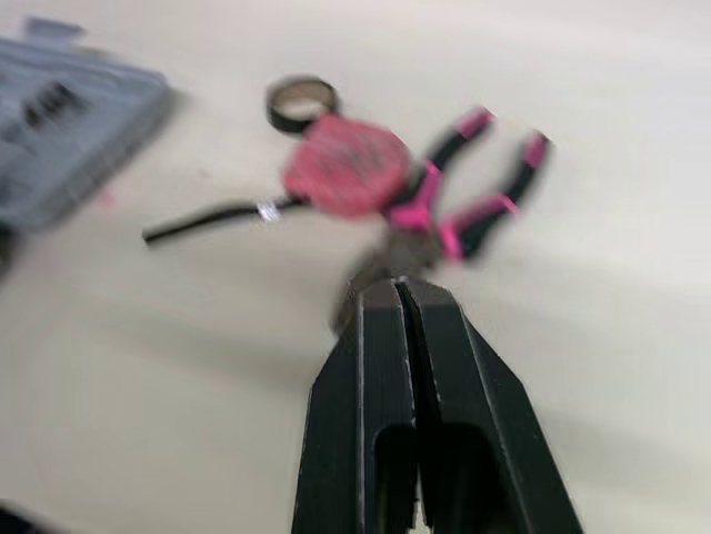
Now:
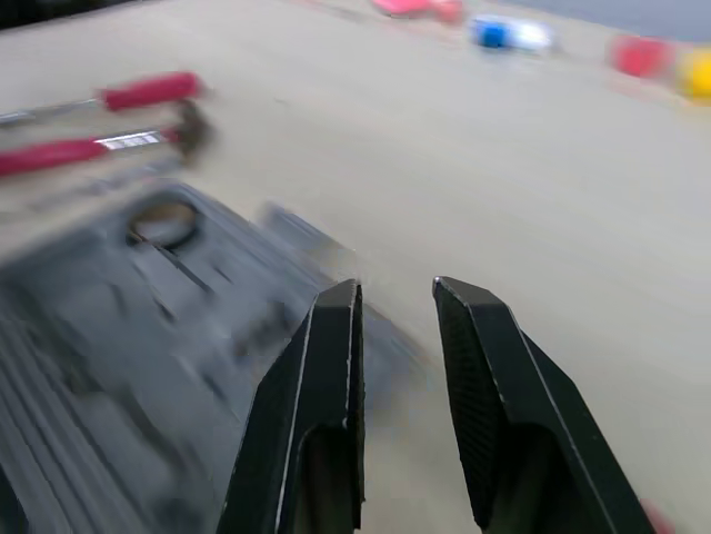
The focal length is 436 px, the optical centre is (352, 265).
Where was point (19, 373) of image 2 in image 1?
out of view
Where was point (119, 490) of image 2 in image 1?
out of view
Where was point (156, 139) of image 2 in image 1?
out of view
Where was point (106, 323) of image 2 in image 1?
out of view
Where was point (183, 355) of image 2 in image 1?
out of view
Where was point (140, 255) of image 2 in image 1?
out of view
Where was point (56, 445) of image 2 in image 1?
out of view
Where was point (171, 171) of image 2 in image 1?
out of view
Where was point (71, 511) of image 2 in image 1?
out of view
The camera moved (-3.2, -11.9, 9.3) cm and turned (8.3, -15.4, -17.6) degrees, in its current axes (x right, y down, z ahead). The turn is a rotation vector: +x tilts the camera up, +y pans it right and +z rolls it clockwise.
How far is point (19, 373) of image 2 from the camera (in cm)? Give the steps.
In image 1: out of view, so can't triangulate
Depth ≈ 18.9 cm
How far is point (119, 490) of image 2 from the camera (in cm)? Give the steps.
In image 1: out of view, so can't triangulate
Depth ≈ 14.9 cm
